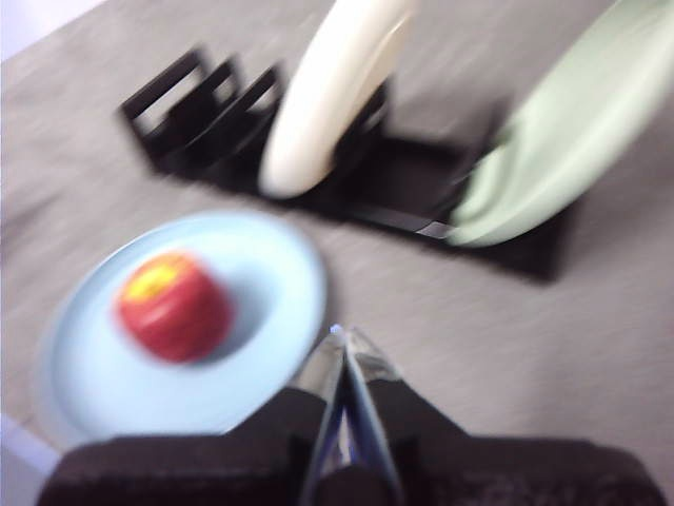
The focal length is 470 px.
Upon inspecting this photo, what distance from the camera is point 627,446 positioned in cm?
26.7

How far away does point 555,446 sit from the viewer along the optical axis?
5.8 centimetres

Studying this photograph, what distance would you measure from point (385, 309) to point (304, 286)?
0.06 m

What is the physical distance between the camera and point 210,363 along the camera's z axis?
1.090 ft

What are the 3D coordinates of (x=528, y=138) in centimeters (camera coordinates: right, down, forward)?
(14.2, -8.8, 37.1)

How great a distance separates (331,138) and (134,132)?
0.736 ft

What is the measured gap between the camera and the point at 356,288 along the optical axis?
362 millimetres

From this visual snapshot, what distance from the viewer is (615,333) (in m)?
0.31

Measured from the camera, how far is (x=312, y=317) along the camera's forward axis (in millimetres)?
330

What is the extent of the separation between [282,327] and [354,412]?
243 millimetres

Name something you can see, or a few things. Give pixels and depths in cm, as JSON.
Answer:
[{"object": "apple", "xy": [174, 304], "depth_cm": 28.5}, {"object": "blue plate", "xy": [275, 286], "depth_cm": 36.6}]

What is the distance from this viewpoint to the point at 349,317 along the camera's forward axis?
13.65 inches

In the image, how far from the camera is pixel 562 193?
242 millimetres

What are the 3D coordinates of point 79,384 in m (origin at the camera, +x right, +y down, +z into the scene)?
(-0.183, 0.092, 0.329)

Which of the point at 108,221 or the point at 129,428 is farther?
the point at 108,221

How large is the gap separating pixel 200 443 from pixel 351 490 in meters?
0.02

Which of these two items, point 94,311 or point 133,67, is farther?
point 133,67

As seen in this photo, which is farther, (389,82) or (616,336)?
(389,82)
